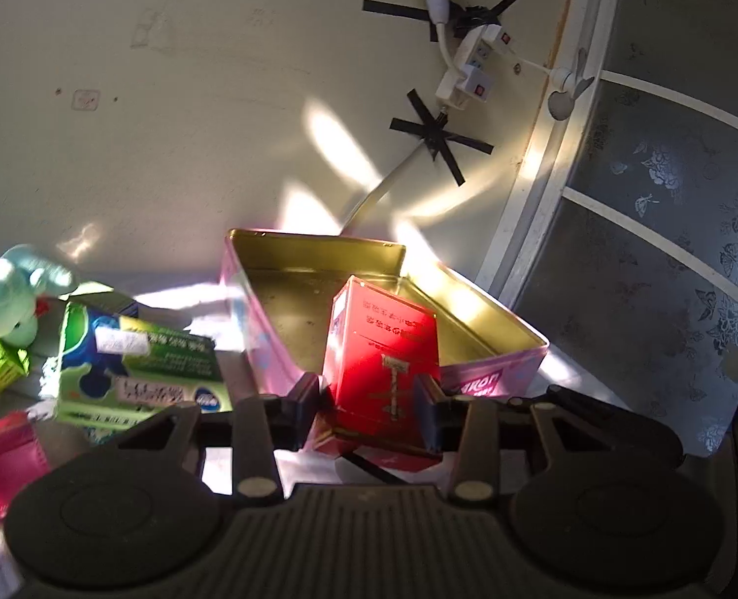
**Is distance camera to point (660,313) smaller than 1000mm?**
yes

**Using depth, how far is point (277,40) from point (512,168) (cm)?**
approximately 51.7cm

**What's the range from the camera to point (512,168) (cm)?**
approximately 67.5cm

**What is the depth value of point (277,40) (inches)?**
approximately 13.9in

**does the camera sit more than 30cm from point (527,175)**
yes

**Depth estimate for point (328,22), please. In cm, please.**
approximately 36.9cm

